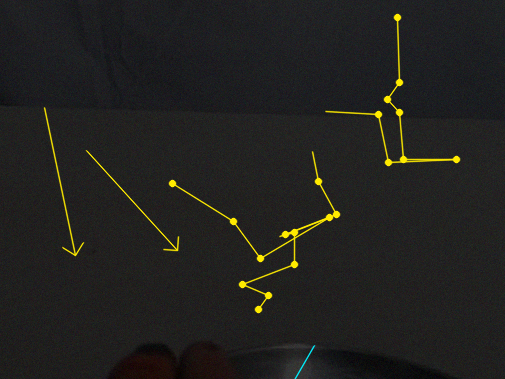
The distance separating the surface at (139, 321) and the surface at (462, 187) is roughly 34 cm.
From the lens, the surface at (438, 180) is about 67 cm away.
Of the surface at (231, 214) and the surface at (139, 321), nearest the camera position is the surface at (139, 321).
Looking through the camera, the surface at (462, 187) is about 67 cm away.
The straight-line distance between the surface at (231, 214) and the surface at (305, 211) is 6 cm.
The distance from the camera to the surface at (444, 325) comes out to 49 cm.
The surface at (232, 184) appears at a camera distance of 61 cm.
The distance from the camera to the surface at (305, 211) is 59 cm.
